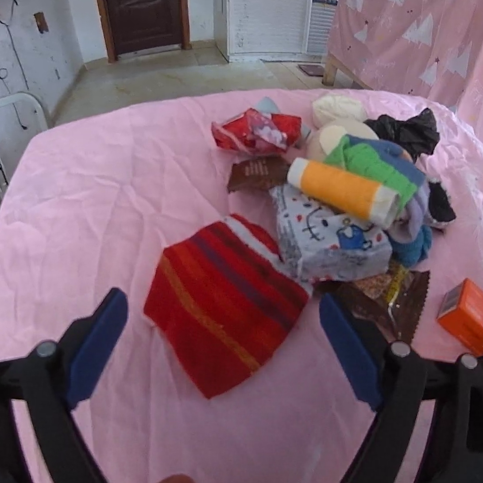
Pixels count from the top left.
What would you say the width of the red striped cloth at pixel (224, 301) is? 64 mm
